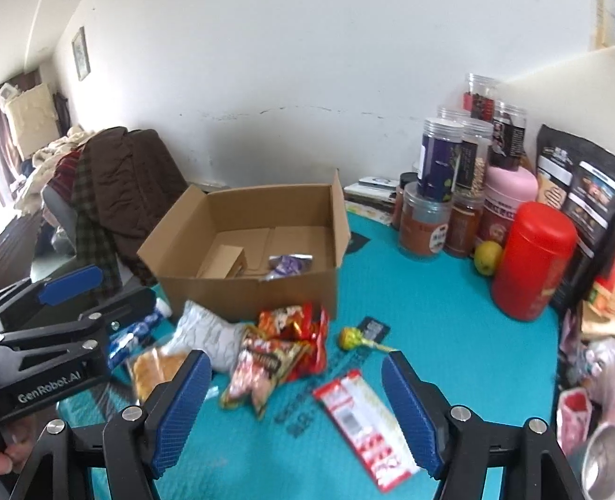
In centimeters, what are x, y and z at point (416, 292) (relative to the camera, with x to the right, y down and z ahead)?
(15.8, 5.9, 39.5)

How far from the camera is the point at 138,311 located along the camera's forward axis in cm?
14.2

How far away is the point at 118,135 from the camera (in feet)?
2.384

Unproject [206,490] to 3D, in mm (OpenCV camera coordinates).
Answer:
(-95, 227, 192)

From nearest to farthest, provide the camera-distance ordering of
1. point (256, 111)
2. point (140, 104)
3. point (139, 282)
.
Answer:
point (256, 111) < point (139, 282) < point (140, 104)

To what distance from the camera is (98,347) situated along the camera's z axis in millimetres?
93

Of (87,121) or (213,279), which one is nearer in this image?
(213,279)

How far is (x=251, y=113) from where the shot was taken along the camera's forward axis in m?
0.758

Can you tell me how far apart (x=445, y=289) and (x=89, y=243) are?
0.876 m

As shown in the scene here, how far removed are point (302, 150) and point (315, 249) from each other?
0.363 m

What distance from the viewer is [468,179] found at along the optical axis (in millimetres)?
372

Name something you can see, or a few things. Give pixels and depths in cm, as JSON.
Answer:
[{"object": "table", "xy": [443, 331], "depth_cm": 33.5}, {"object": "box", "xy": [251, 291], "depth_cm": 32.7}]

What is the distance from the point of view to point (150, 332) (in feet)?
1.179

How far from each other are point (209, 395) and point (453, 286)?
369 mm

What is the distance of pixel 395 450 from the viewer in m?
0.215

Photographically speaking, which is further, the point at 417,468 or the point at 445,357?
the point at 445,357

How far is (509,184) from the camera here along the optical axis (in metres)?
0.359

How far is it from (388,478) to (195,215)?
17.94 inches
